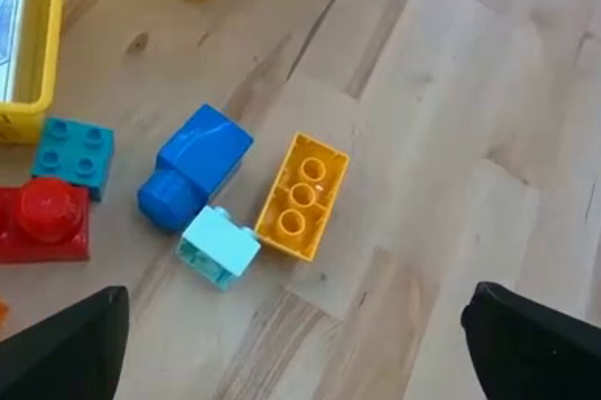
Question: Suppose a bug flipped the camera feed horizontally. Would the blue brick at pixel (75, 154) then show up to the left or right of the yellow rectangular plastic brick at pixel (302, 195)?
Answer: right

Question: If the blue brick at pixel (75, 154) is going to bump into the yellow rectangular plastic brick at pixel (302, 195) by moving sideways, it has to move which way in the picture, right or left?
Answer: right

